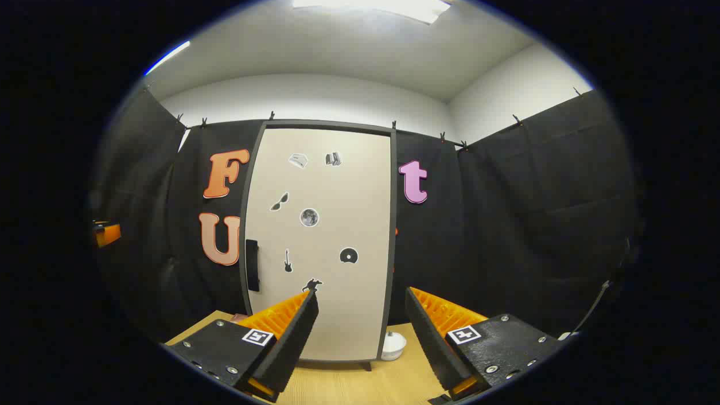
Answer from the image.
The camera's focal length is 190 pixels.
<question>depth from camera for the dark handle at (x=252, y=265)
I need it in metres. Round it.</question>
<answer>0.39</answer>
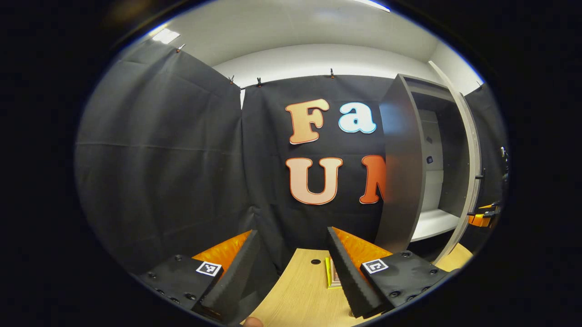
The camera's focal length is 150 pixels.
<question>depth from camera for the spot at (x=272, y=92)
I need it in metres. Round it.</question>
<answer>0.96</answer>
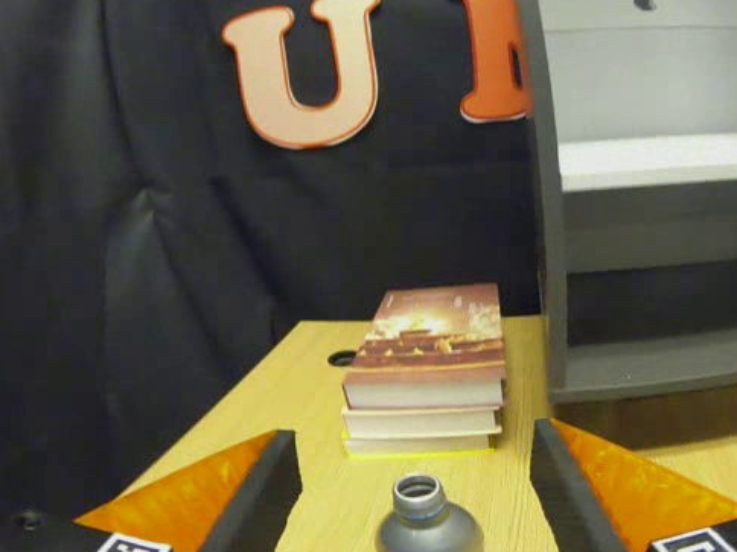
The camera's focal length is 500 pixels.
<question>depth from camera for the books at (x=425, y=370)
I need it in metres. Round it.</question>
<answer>0.52</answer>
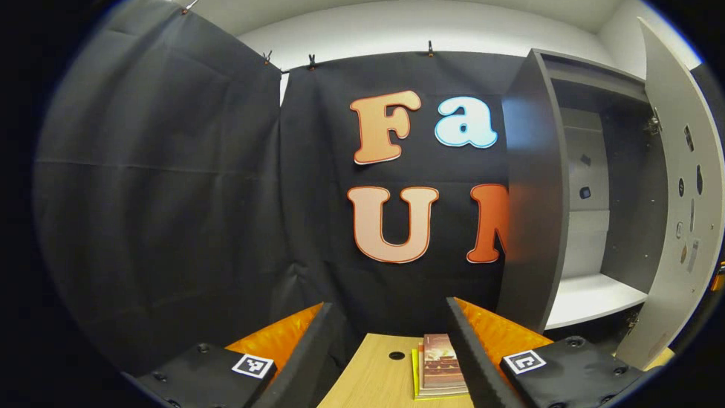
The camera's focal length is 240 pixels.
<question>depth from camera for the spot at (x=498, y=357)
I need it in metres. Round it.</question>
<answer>0.07</answer>
